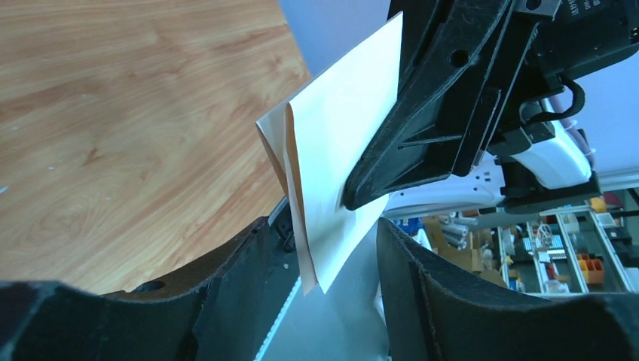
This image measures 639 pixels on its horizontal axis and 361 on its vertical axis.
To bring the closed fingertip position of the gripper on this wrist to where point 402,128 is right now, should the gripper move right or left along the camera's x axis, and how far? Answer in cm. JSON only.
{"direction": "right", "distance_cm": 3.4}

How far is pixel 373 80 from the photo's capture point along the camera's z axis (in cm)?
11.8

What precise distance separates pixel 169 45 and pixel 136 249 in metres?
0.264

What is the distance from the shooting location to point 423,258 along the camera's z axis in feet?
0.321

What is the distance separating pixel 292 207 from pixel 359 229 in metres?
0.063

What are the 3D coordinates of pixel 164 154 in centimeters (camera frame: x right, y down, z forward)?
(-19.3, -3.5, 39.0)

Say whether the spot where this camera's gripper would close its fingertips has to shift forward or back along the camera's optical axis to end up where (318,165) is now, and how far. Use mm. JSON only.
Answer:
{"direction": "back", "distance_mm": 40}

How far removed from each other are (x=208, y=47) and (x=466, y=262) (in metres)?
2.927

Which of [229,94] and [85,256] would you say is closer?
[85,256]

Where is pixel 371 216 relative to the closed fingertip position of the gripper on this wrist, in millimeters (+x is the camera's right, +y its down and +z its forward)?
(26, 0, 24)

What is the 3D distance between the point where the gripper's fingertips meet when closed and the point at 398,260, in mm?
55

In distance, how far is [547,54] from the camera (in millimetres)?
207

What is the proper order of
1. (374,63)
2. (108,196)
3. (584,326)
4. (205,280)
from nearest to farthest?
(584,326)
(205,280)
(374,63)
(108,196)

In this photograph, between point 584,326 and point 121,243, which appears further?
point 121,243

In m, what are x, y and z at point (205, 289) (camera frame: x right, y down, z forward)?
(-0.026, 0.023, 0.070)

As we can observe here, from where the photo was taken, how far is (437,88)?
14.0 centimetres

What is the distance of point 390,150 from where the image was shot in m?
0.138

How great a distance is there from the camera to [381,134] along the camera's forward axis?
13.7 centimetres

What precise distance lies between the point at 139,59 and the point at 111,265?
23.9cm

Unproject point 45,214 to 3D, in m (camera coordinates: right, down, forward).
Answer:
(-0.244, 0.027, 0.280)

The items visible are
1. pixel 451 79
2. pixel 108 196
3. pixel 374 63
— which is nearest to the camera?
pixel 374 63

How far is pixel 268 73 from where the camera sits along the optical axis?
60.1cm

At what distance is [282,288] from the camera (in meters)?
0.517

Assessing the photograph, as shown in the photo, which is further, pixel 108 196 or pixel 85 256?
pixel 108 196

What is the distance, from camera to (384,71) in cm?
12.3

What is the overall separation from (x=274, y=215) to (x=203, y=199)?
13.9 cm

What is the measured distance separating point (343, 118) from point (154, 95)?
36.3 centimetres
